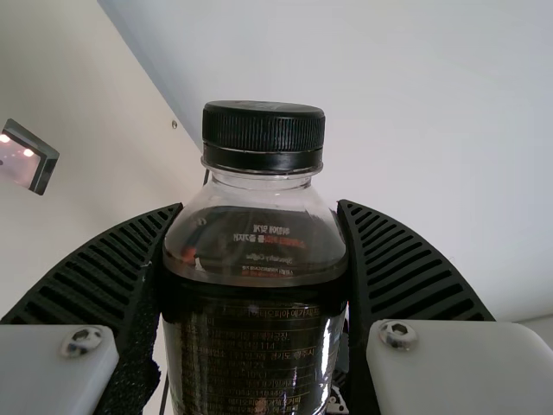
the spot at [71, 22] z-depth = 0.392 m
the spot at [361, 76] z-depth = 0.549 m
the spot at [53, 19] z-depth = 0.368 m
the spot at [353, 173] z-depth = 0.774 m
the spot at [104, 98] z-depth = 0.451 m
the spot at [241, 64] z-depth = 0.544 m
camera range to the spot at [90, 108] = 0.426 m
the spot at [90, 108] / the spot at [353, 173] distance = 0.544 m
